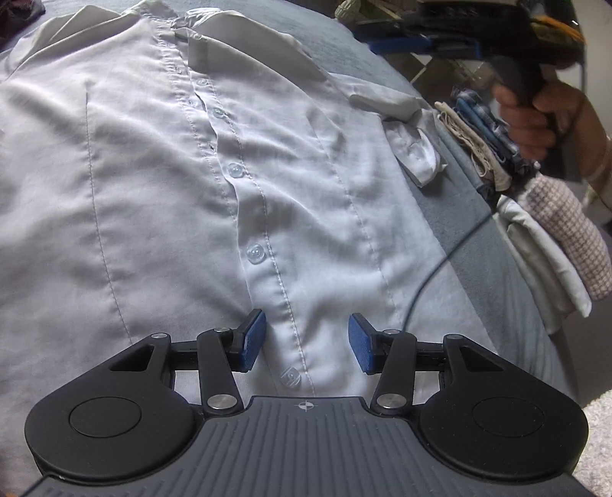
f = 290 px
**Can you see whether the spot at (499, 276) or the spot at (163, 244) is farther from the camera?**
spot at (499, 276)

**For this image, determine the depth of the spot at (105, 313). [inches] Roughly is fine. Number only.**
4

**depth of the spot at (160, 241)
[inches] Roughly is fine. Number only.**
6

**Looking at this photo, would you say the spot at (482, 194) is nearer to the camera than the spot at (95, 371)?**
no

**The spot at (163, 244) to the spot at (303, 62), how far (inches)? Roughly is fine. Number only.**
11

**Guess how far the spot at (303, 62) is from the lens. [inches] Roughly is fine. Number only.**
11

